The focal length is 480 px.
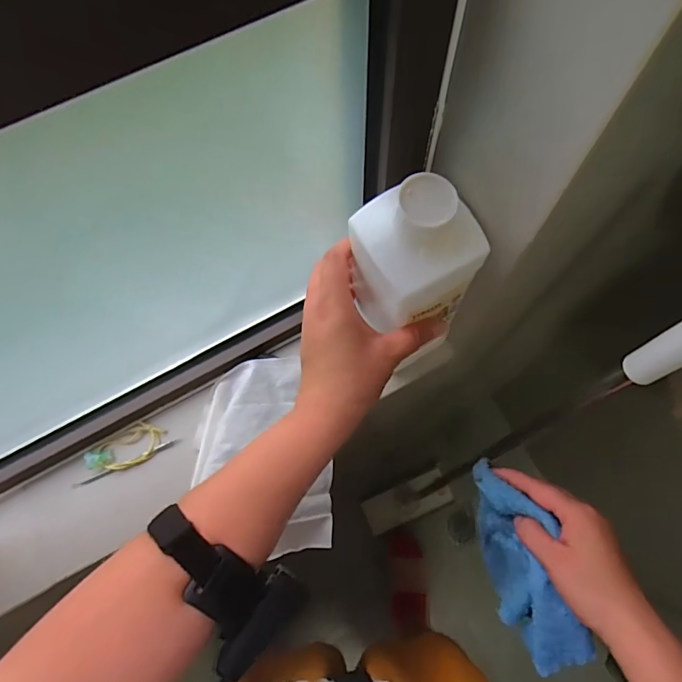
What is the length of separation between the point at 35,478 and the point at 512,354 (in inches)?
41.14

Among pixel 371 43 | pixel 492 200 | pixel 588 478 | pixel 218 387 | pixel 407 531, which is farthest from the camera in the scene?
pixel 407 531

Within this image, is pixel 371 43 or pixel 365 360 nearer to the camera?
pixel 371 43

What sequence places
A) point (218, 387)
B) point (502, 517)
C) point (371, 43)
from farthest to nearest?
point (218, 387)
point (502, 517)
point (371, 43)

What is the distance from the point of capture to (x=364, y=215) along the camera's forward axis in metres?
0.338

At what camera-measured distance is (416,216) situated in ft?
0.972

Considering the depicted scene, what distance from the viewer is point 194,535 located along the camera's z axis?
11.49 inches

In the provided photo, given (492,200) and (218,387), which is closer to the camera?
(492,200)

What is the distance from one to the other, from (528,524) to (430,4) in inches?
15.31

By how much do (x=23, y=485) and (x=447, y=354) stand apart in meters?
0.449

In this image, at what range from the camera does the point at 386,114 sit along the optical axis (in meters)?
0.306

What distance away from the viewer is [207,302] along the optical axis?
532mm

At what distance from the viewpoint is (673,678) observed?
322mm

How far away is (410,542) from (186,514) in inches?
43.43

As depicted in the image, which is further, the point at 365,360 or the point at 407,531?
the point at 407,531

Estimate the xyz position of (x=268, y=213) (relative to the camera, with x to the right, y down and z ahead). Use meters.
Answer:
(-0.078, -0.135, 0.507)

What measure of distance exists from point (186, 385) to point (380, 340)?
240 millimetres

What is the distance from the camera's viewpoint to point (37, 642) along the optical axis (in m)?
0.256

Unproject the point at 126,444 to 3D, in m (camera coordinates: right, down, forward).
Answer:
(-0.219, 0.105, 0.487)

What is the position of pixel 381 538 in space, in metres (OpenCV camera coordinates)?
(0.111, 0.534, 1.288)

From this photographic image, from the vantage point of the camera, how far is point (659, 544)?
1.015 meters

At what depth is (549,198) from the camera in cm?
26.5
